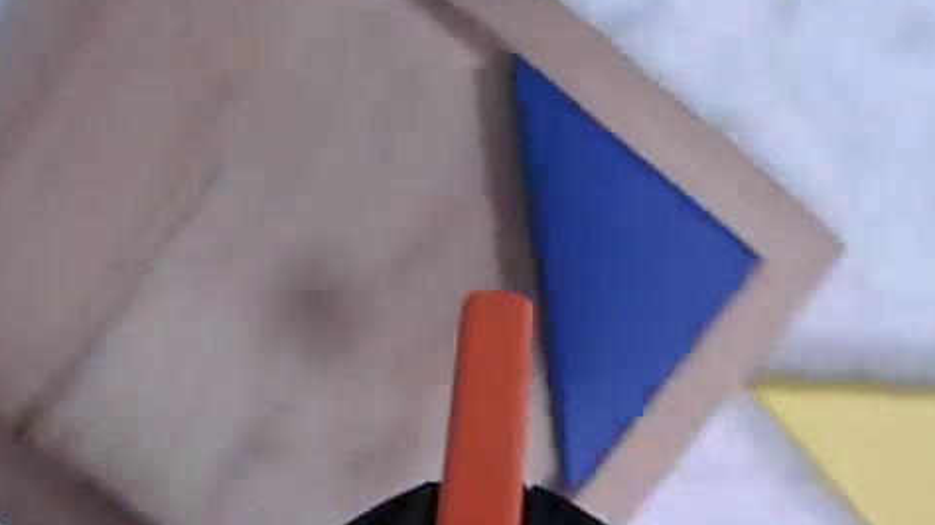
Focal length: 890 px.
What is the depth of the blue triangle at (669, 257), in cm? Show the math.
Physical span ≈ 3.5 cm
Endpoints: (536, 275), (748, 247)
Span in pixels = √((748 - 536)² + (275 - 247)²) = 214 px
Depth = focal length × physical span / span in pixels = 890 × 3.5 / 214 = 14.6 cm
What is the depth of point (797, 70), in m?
0.149
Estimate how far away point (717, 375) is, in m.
0.150
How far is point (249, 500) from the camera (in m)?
0.156
